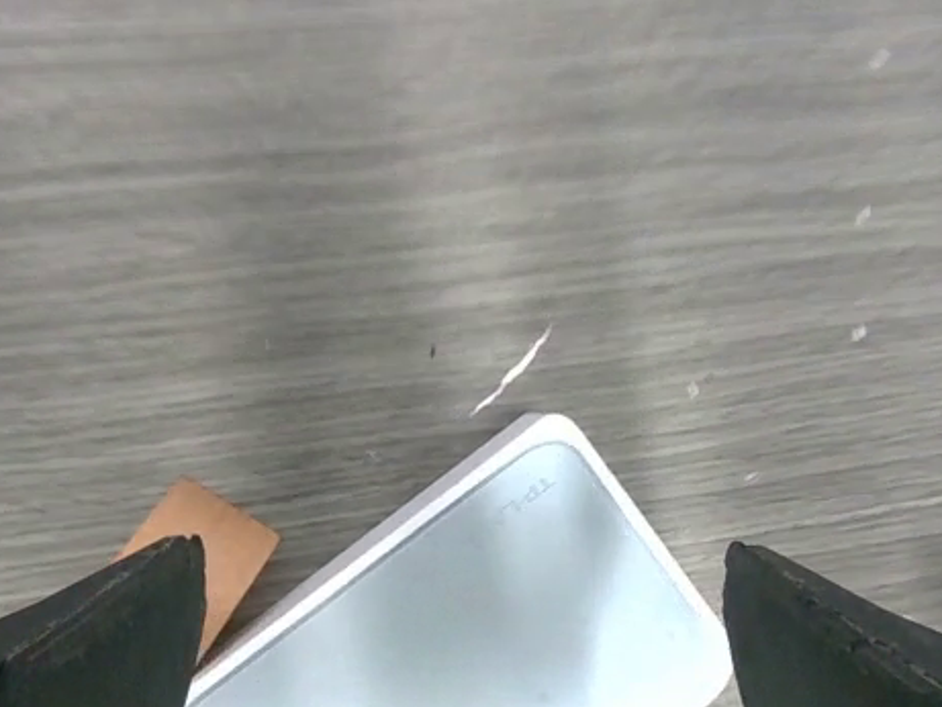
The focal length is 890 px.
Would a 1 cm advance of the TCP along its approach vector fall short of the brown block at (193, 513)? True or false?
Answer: true
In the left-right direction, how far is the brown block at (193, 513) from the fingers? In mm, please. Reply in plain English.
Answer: With respect to the gripper tips, the lateral displacement of the brown block at (193, 513) is 57 mm to the left.
